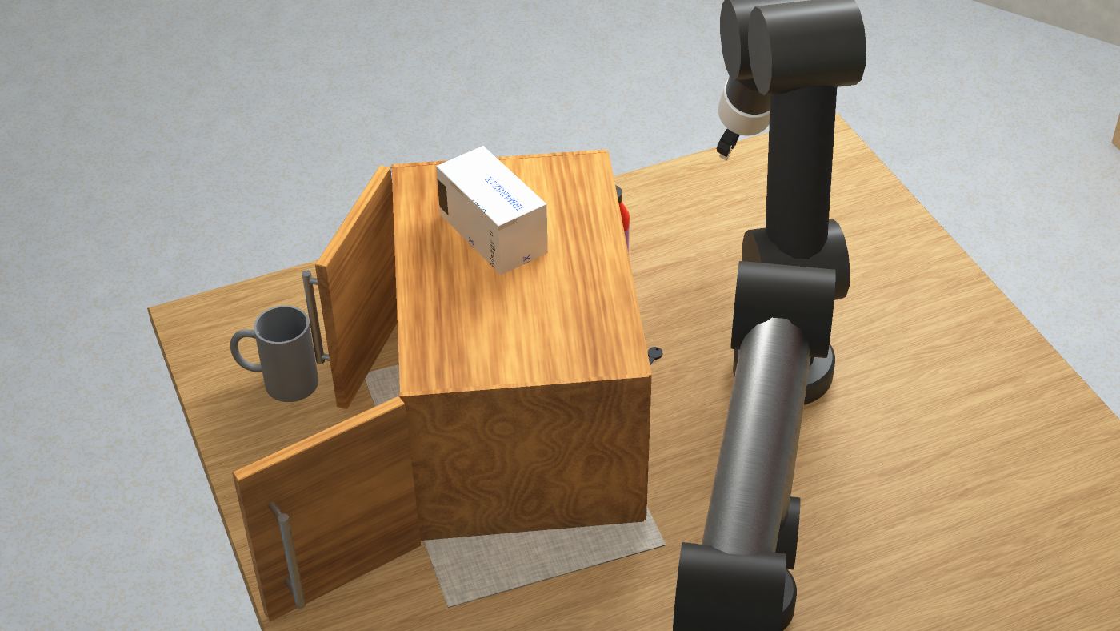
Measure the width of the box at (493, 210) from the image. Answer in metres. Reply in plain English. Around 0.09 meters across.
How much does the box at (493, 210) measure along its longest side (metres)? Reply in plain English. Around 0.16 meters long.
